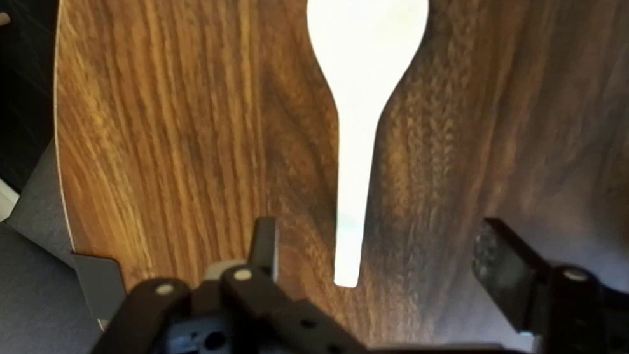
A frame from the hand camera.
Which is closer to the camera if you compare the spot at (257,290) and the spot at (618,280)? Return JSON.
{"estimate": "spot at (257,290)"}
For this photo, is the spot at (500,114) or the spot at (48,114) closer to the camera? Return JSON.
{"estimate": "spot at (500,114)"}
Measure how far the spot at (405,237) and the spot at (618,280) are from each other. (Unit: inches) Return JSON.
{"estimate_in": 3.5}
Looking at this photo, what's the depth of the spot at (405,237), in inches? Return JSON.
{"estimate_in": 8.1}
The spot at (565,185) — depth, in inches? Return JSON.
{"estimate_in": 7.2}
